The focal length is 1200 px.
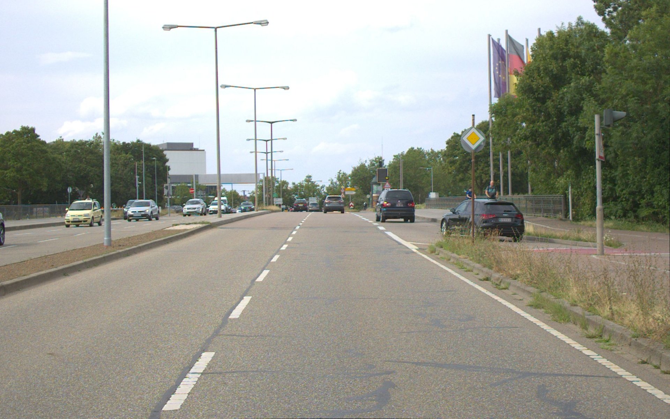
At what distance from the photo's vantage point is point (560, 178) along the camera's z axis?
185ft

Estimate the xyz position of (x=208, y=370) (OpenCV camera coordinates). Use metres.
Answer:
(-1.07, 1.41, 10.27)

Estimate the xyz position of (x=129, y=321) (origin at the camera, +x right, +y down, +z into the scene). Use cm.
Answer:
(-239, 136, 1406)

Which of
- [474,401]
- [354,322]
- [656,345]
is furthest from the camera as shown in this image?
[354,322]

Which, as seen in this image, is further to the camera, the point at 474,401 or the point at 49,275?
the point at 49,275

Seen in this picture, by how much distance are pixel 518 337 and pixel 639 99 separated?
102ft

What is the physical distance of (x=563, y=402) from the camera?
889cm

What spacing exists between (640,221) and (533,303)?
30.7m

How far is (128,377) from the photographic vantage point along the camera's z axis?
32.4ft

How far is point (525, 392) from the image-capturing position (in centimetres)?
931

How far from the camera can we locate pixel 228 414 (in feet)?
26.9

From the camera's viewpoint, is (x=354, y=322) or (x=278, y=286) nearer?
(x=354, y=322)

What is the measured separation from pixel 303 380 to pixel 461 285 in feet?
32.3

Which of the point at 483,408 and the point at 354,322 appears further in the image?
the point at 354,322

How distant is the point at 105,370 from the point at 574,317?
6.04 metres

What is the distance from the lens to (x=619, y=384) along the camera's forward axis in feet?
31.9

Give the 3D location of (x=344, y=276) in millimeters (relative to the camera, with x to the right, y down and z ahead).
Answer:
(208, 1260, 21361)

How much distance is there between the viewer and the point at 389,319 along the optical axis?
47.0 feet

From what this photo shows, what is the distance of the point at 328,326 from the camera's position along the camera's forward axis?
13639 mm

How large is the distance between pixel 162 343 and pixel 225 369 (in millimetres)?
1989

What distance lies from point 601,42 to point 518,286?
1214 inches

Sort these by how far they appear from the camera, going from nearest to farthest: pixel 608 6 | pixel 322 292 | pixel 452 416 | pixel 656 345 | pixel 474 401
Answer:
1. pixel 452 416
2. pixel 474 401
3. pixel 656 345
4. pixel 322 292
5. pixel 608 6

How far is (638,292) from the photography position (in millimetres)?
12787
